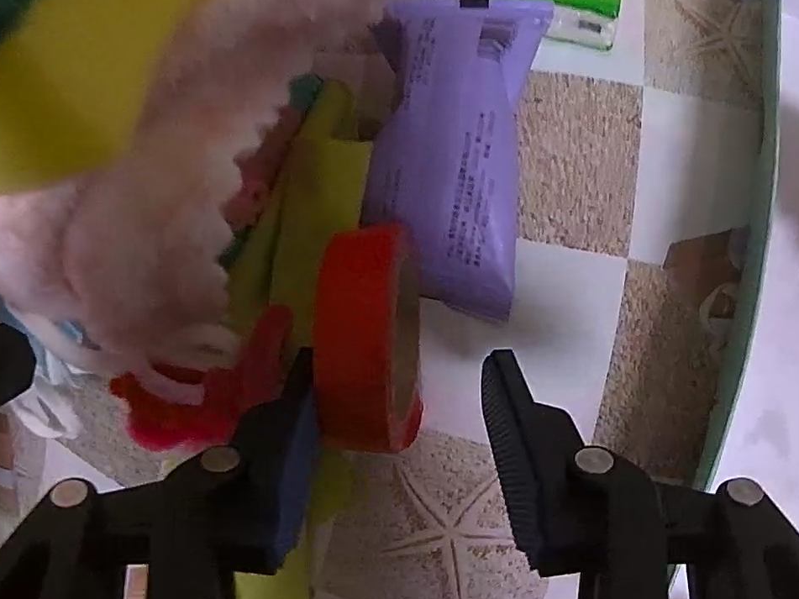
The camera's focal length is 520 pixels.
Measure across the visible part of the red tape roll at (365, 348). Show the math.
True size ≈ 5.1 cm
Opposite edges: (363, 227), (369, 452)
Size in pixels = √((369 - 363)² + (452 - 227)²) = 225 px
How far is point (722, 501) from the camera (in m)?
0.063
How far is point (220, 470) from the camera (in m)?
0.073
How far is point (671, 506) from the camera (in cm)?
6.8
